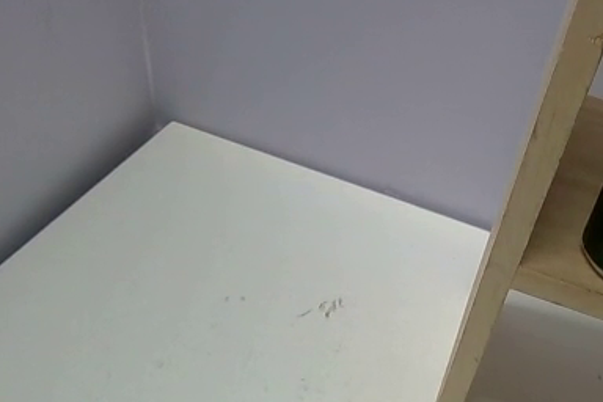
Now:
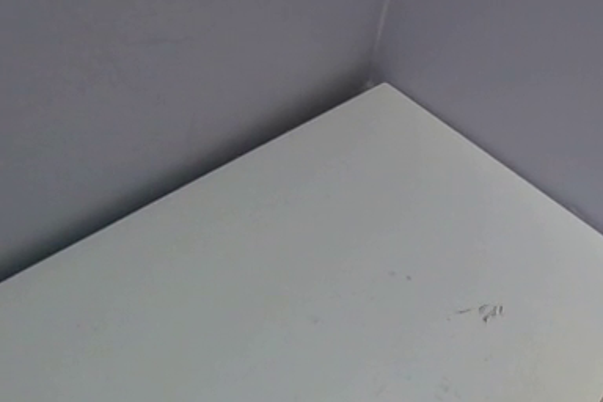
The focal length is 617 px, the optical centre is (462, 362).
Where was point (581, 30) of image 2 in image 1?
[332, 26]
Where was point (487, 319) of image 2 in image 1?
[329, 314]
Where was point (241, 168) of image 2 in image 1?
[46, 244]
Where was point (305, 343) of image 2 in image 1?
[155, 387]
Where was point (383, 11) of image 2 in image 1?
[147, 56]
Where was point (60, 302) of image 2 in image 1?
out of view
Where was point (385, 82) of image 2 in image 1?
[172, 121]
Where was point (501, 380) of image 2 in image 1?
[354, 364]
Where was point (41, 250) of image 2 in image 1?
out of view
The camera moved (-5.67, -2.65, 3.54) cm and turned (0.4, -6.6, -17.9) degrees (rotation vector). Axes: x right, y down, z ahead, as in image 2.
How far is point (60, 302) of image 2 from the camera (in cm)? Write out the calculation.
In image 1: out of view, so can't triangulate
Estimated depth: about 38.9 cm
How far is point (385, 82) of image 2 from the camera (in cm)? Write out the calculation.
In image 1: (172, 121)
Lens distortion: small
With the camera's turn undone = (172, 121) rotated by (-0.4, 6.6, 17.9) degrees = (336, 71)
Shift in x = 336 - 385 = -49 px
Pixels from centre = 336 - 462 = -126 px
Depth = (focal length * move right - pixels from centre * move ahead) / shift = (617 * (-5.67) - (-126) * 3.54) / (-49) = (-3498.39 - (-446.04)) / (-49) = -3052.35 / (-49) = 62.3 cm
